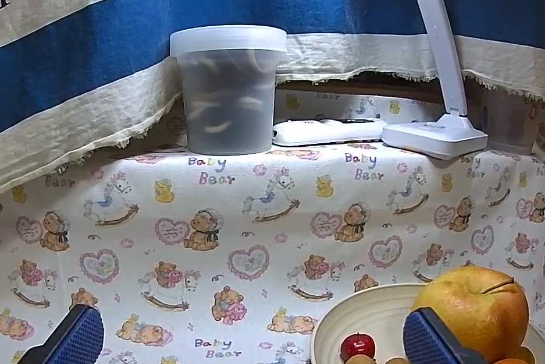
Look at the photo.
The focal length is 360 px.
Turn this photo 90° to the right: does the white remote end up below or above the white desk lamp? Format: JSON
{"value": "above"}

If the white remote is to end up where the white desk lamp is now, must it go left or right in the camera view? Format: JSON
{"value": "right"}

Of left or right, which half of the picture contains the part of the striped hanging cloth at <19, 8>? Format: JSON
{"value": "left"}

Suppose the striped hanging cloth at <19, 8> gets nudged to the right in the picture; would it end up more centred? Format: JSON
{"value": "yes"}

